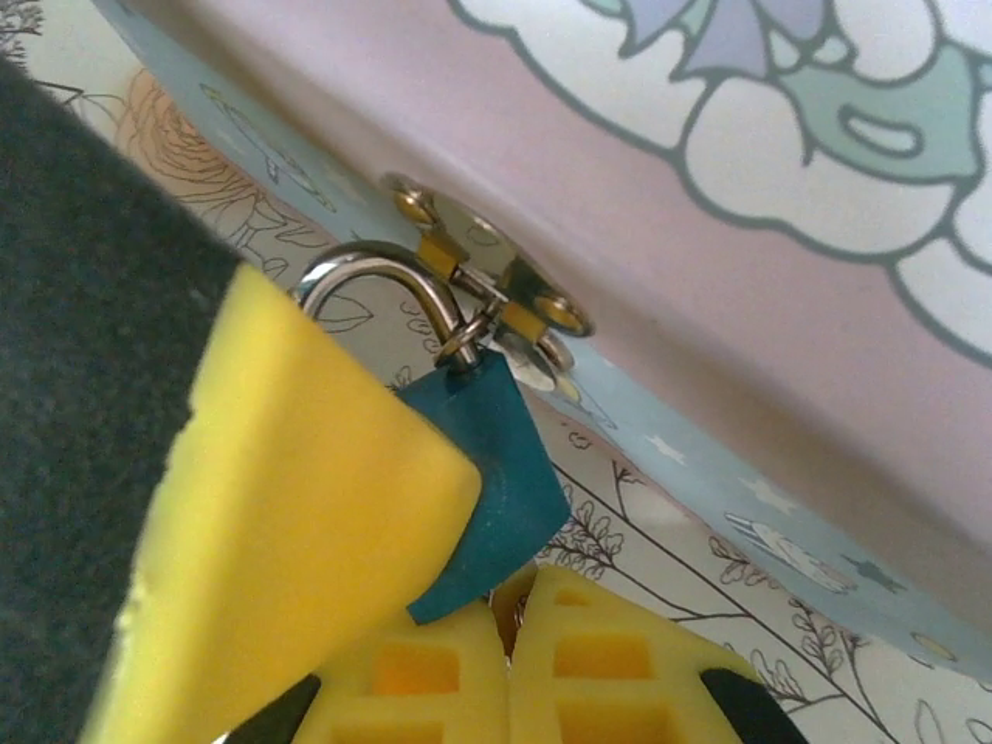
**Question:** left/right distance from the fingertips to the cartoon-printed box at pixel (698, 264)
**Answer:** right: 11 mm

